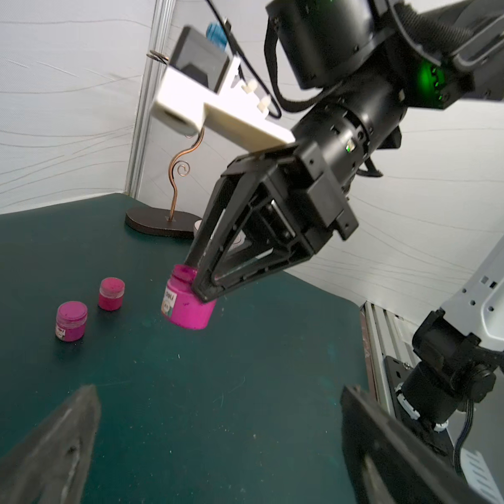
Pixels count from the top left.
[request] Does the small round pink paint jar at pixel column 188, row 309 appear on the left or right relative to the tool tip?
[reply] left
[request] How far ahead of your fingertips is the small round pink paint jar at pixel column 188, row 309, counting only the way the gripper faces?
[reply] 8.3 centimeters
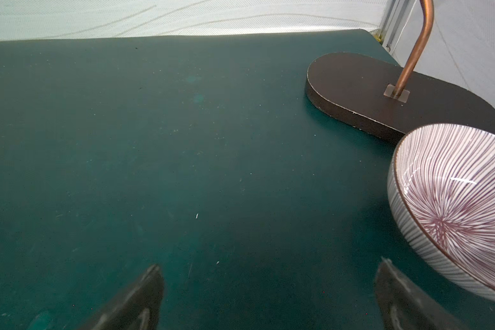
[request] Does the round ceramic bowl at pixel column 471, row 205 appear on the left or right relative to the tool tip?
[reply] right
[request] How far ahead of your fingertips is the round ceramic bowl at pixel column 471, row 205, counting only the way the gripper faces?
[reply] 7.5 centimeters
